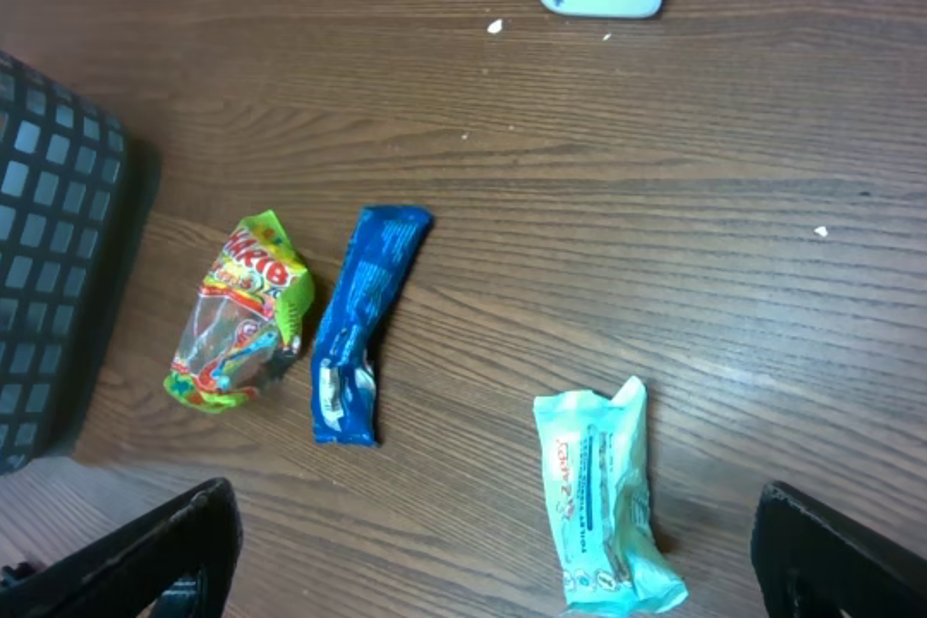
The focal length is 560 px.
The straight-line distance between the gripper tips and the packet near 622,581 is 22 cm.
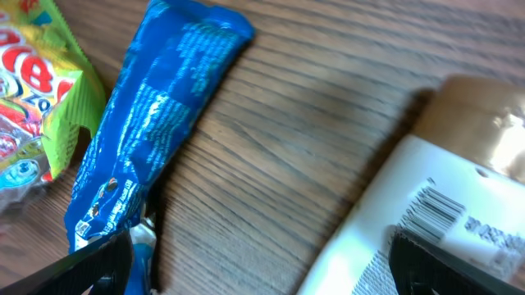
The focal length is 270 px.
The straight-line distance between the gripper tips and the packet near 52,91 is 14 cm.
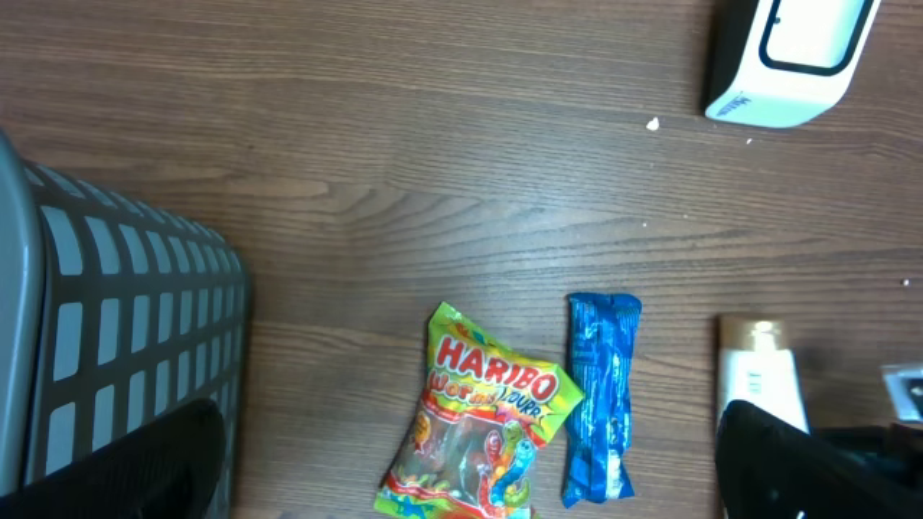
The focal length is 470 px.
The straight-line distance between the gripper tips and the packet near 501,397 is 29 cm.
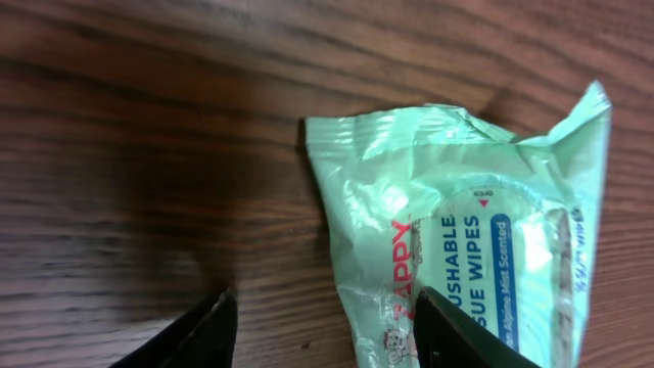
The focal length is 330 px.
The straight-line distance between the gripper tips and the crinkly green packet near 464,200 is 5 cm.
